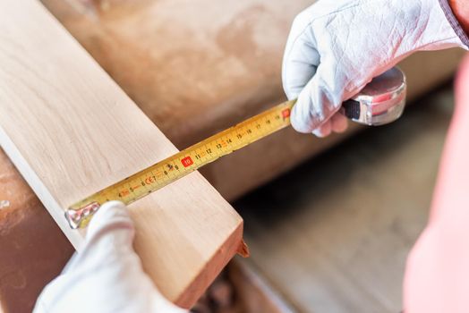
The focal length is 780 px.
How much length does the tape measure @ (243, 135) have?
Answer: close to 29.0 cm
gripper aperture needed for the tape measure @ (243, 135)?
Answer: Looks like 1.6 cm.
